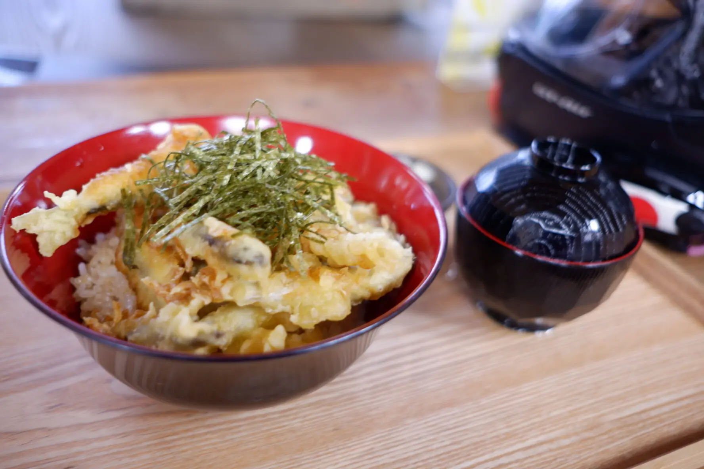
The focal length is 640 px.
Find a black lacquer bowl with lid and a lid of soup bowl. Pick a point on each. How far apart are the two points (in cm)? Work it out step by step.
Black lacquer bowl with lid: at (543, 235), depth ~ 34.8 cm
Lid of soup bowl: at (553, 204), depth ~ 35.3 cm
Difference across the image ~ 1.8 cm
Depth difference = 35.3 - 34.8 = 0.5 cm
Straight-line distance = sqrt(difference across the image**2 + depth difference**2) = sqrt(1.8**2 + 0.5**2) = 1.9 cm
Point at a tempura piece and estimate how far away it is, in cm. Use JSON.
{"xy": [96, 194], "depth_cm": 32.1}
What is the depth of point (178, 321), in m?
0.28
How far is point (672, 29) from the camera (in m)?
0.51
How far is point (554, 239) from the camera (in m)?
0.35
